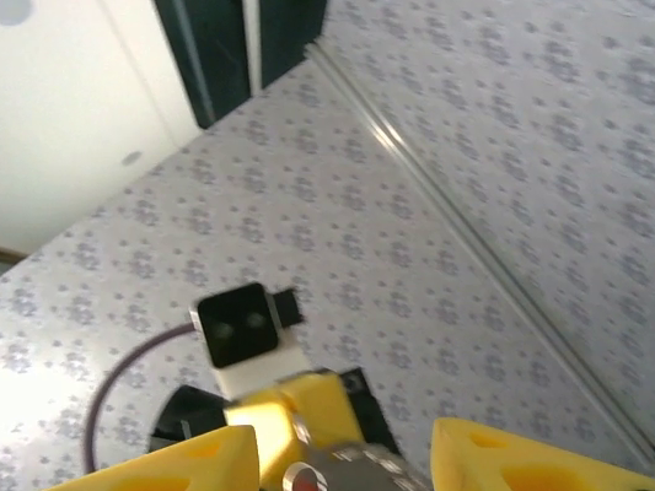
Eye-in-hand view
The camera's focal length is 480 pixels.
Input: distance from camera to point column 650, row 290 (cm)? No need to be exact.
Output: 59 cm
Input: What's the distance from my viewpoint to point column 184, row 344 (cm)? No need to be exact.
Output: 77 cm
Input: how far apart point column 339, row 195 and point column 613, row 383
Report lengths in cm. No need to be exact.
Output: 58 cm
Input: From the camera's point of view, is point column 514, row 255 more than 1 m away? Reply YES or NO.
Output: NO
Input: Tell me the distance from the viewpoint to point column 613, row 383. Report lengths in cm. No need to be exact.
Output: 81 cm
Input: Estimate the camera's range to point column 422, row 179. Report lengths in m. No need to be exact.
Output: 0.85 m
